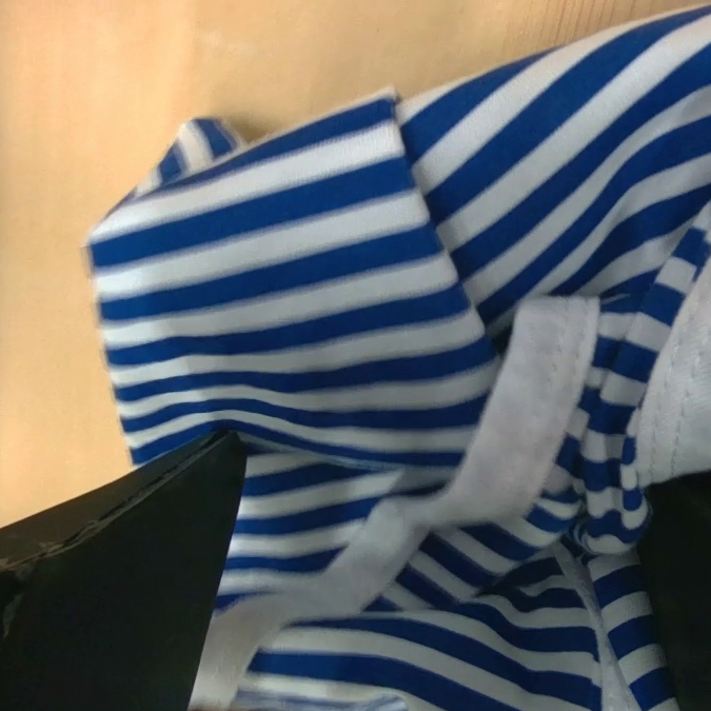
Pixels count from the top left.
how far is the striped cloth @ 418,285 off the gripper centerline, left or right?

0.2 centimeters to the left or so.

